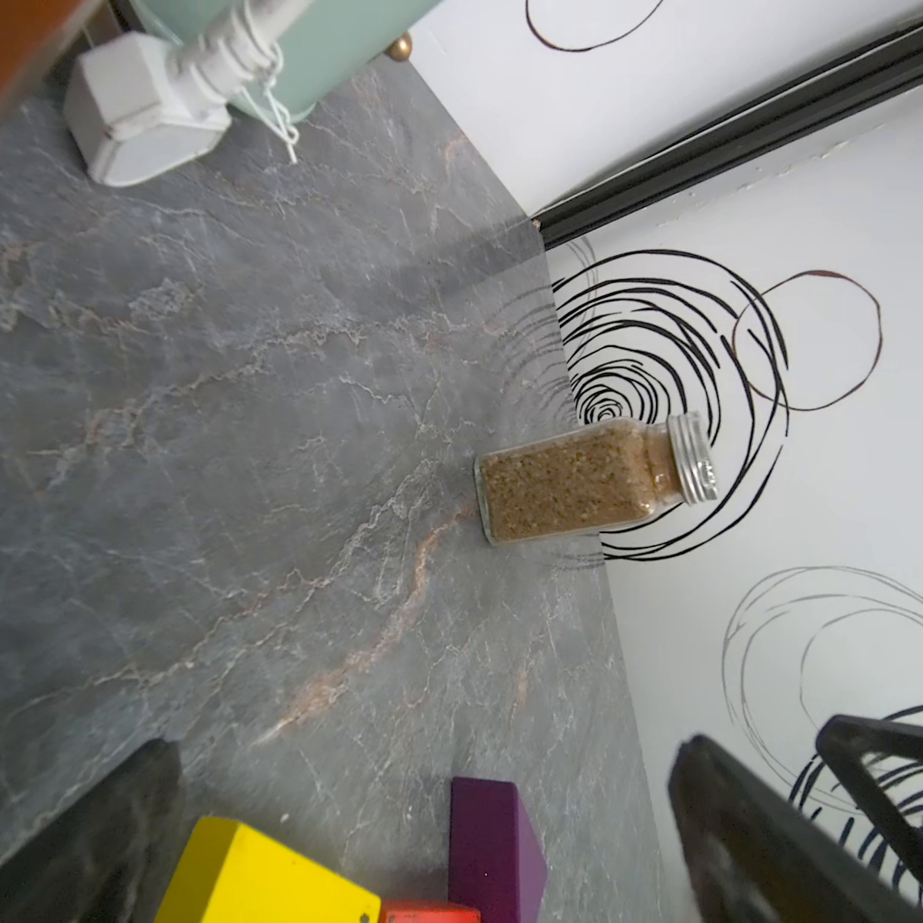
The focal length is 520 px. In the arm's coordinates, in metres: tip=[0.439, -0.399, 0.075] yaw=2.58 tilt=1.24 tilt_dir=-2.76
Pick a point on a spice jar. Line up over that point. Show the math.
Spice jar: at (594, 482)
Where the gripper would land: (196, 746)
Error right in the picture ~ 0.155 m
Error up in the picture ~ 0.101 m
Picture right, in the arm's axes = (cos(yaw), sin(yaw)) = (cos(2.58), sin(2.58)) = (-0.846, 0.533)
Picture up, in the arm's axes = (-sin(yaw), cos(yaw)) = (-0.533, -0.846)
Move = error right * picture right + error up * picture up = 0.155 * (-0.846, 0.533) + 0.101 * (-0.533, -0.846) = (-0.185, -0.003) m
New position = tip + move = (0.439, -0.399) + (-0.185, -0.003) = (0.254, -0.402) m
Length of the move = sqrt((-0.185)**2 + (-0.003)**2) = 0.185 m
Lined up to begin with (within 0.02 m)? 0.185 >= 0.02, so no
